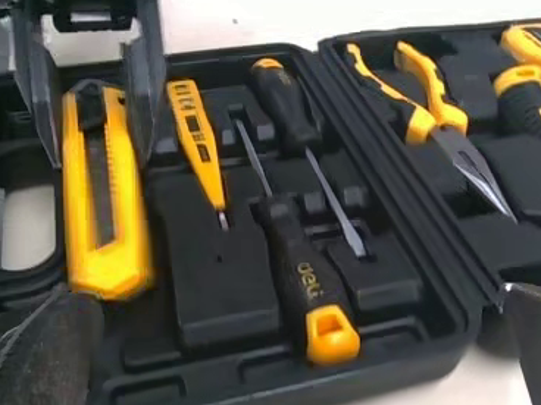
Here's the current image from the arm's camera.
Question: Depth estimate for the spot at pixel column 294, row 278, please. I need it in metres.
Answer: Close to 0.224 metres.

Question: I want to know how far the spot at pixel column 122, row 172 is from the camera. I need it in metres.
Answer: 0.240 metres from the camera.

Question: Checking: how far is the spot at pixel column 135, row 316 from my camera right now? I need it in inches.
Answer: That's 8.8 inches.

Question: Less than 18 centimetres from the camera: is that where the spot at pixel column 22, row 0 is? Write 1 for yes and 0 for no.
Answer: 0

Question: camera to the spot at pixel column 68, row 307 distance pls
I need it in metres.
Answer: It's about 0.085 metres away.

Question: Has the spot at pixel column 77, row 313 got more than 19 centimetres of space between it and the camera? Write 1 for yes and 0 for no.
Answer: 0

